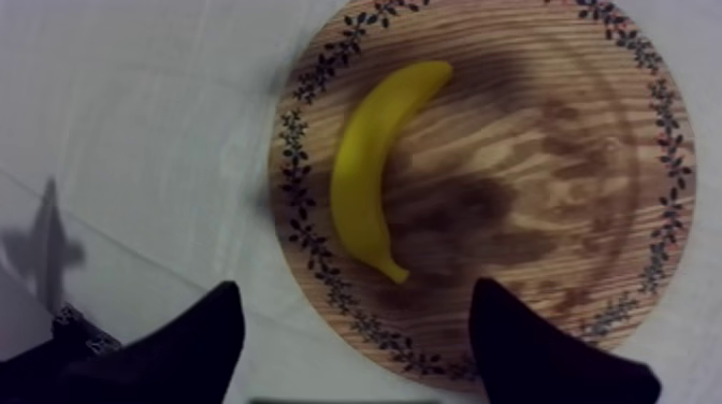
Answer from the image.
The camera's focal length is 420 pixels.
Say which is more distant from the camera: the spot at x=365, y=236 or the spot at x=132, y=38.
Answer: the spot at x=132, y=38
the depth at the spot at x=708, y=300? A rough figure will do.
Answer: 24 cm
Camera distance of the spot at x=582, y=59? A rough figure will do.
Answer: 25 cm
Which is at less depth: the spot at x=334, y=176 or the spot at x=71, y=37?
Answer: the spot at x=334, y=176
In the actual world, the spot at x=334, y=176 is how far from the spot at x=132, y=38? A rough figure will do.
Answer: 25 cm
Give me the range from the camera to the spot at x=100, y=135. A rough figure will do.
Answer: 34 cm
